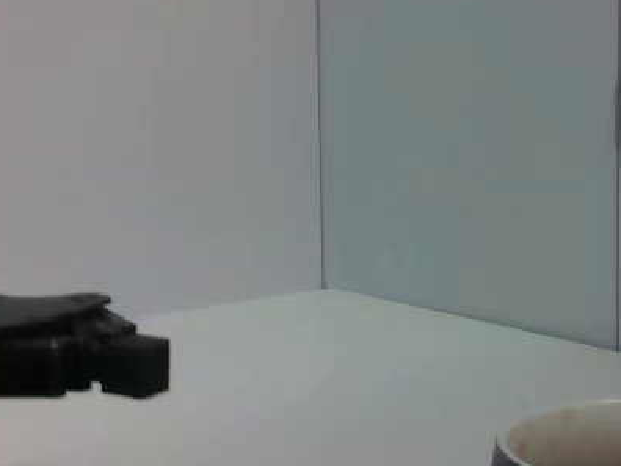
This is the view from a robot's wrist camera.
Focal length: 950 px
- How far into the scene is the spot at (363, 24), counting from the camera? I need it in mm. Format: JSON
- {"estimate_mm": 912}
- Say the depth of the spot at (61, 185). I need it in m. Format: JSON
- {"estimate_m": 0.854}
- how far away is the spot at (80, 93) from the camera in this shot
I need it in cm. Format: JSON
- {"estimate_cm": 85.0}
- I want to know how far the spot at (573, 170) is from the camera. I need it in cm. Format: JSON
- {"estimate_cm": 73.0}
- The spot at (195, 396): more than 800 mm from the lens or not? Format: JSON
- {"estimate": false}
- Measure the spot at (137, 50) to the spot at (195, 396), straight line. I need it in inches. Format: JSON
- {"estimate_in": 14.2}
